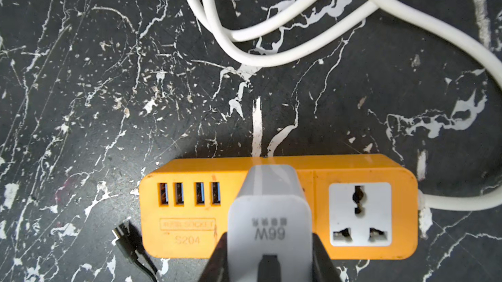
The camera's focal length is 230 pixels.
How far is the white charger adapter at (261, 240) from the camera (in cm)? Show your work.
Real span: about 2.8 cm
Edge pixels: (227, 240), (312, 240)
Span in the image = 312 - 227 = 85 px
Depth = focal length * real span / span in the image = 230 * 2.8 / 85 = 7.6 cm
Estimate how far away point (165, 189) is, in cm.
13.3
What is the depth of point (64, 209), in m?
0.172
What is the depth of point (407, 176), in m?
0.122
